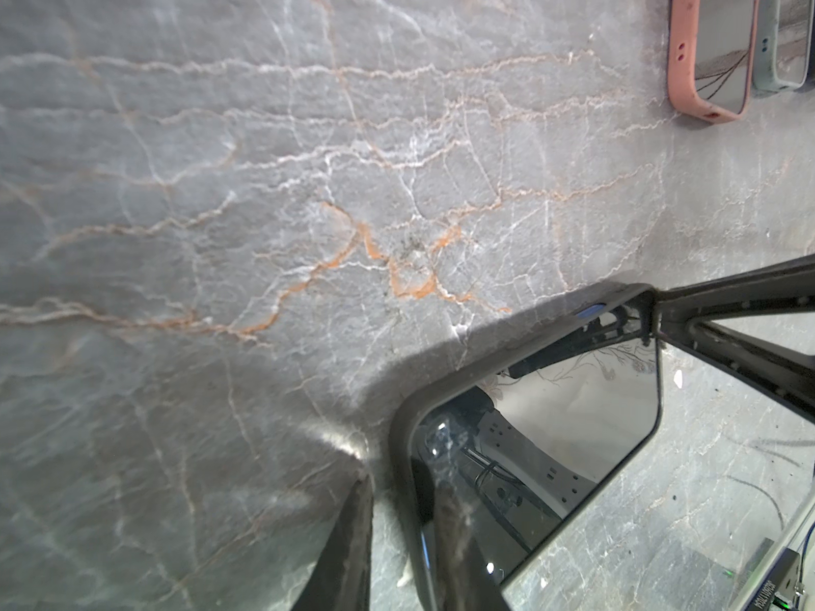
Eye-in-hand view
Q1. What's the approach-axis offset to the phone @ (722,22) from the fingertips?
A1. 17.3 centimeters

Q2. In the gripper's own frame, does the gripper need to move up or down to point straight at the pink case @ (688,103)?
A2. up

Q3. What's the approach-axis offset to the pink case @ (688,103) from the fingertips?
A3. 12.7 centimeters

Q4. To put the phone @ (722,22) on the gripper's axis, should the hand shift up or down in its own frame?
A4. up

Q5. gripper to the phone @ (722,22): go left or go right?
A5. right

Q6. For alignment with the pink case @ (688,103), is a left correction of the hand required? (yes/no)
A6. no

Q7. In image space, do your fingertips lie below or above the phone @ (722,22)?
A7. below

